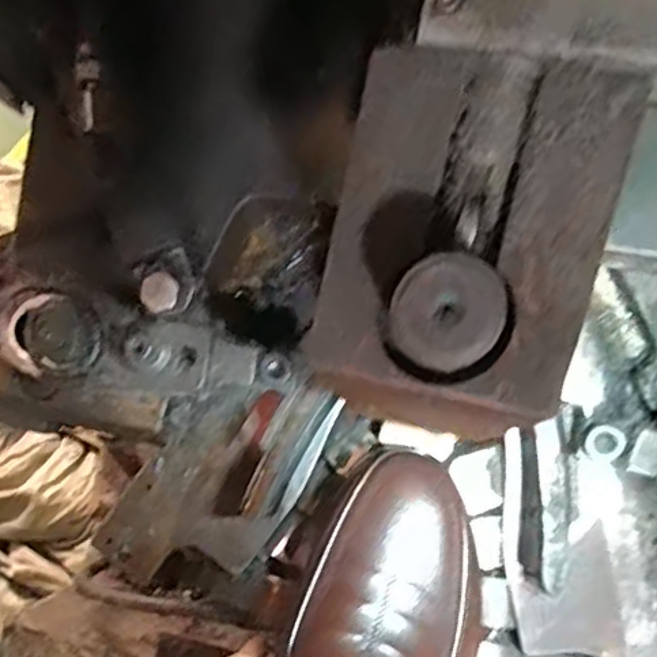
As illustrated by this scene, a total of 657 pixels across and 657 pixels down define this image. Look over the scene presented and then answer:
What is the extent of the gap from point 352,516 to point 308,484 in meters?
0.055

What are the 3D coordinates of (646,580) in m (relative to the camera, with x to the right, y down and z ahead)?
(0.165, 0.134, 0.402)

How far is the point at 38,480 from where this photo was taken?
1.552 meters

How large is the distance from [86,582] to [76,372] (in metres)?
0.416

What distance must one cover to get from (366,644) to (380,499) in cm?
7.2

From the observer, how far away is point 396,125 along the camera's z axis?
0.454 feet

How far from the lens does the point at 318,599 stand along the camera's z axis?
0.363 meters

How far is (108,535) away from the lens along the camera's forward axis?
16.85 inches

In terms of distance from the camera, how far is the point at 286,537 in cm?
43.7

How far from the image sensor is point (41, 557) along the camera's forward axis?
1505 millimetres

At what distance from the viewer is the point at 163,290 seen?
0.326m

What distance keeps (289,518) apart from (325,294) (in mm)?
309

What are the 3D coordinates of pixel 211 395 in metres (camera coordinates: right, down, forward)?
(-0.067, 0.039, 0.423)

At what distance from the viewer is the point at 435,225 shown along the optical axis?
0.478 feet

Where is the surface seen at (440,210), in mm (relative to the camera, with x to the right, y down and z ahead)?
(19, -19, 145)

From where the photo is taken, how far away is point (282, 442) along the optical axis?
0.389m
